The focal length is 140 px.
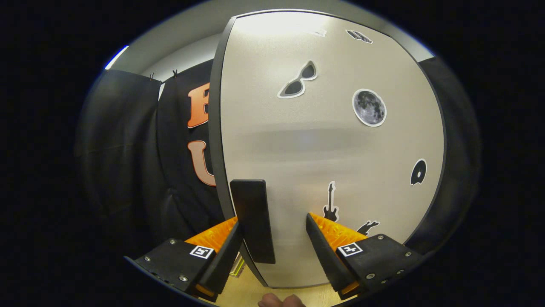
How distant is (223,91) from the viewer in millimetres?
130

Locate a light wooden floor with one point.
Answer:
(250,292)

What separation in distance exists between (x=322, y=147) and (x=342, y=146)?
20mm

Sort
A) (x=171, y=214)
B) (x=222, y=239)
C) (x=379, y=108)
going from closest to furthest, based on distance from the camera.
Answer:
(x=222, y=239) < (x=379, y=108) < (x=171, y=214)

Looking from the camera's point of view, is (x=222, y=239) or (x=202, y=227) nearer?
(x=222, y=239)

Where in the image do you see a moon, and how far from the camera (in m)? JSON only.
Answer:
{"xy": [368, 108], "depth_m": 0.115}

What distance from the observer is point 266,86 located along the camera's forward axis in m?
0.125

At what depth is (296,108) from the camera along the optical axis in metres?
0.126

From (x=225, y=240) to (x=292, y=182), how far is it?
0.292ft

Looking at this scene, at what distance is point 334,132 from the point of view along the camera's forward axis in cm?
12.5

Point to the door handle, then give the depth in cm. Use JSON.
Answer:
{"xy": [253, 220], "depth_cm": 11.6}

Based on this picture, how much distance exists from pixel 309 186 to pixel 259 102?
0.111 metres

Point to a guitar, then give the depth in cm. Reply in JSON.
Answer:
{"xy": [330, 204], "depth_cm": 13.8}

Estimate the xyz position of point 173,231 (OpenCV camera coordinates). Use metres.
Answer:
(-0.700, 0.568, 0.626)

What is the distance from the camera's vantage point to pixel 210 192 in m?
0.704

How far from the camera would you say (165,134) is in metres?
0.679

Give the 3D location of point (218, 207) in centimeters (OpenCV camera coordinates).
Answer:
(-33.8, 32.4, 71.7)

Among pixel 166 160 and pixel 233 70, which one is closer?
pixel 233 70

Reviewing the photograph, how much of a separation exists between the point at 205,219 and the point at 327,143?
0.956 m

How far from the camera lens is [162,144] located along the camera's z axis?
680mm

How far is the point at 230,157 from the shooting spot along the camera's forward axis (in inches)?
5.54

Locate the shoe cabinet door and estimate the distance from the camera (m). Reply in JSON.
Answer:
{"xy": [324, 144], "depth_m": 0.129}
